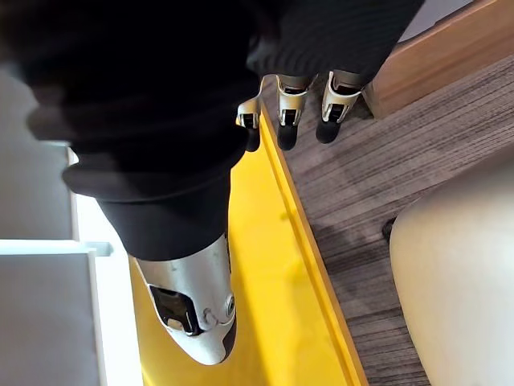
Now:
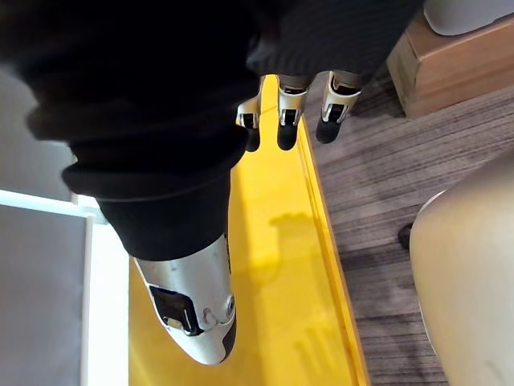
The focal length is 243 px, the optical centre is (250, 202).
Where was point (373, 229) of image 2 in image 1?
[358, 229]
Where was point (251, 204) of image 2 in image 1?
[235, 226]
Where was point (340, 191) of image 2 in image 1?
[323, 196]
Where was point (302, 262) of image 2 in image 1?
[286, 276]
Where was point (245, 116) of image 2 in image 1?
on the gripper
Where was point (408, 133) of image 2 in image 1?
[378, 133]
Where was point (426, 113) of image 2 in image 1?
[392, 112]
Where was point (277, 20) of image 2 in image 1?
on the gripper
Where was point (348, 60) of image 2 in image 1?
on the gripper
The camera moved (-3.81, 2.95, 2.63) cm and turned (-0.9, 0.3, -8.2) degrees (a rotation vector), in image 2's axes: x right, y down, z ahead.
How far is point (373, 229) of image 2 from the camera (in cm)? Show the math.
Same point in image 1: (358, 229)
Lens distortion: small
With the camera's turn undone = (358, 229) rotated by (0.9, -0.3, 8.2) degrees = (352, 240)
Shift in x = 352 - 373 = -21 px
Pixels from centre = 352 - 250 = 102 px
Depth = (focal length * move right - pixels from centre * move ahead) / shift = (243 * (-3.81) - 102 * 2.63) / (-21) = (-925.83 - 268.26) / (-21) = -1194.09 / (-21) = 56.9 cm
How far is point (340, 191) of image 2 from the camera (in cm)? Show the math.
Same point in image 1: (323, 196)
Lens distortion: small
With the camera's turn undone = (323, 196) rotated by (0.9, -0.3, 8.2) degrees = (322, 203)
Shift in x = 322 - 340 = -18 px
Pixels from centre = 322 - 250 = 72 px
Depth = (focal length * move right - pixels from centre * move ahead) / shift = (243 * (-3.81) - 72 * 2.63) / (-18) = (-925.83 - 189.36) / (-18) = -1115.19 / (-18) = 62.0 cm
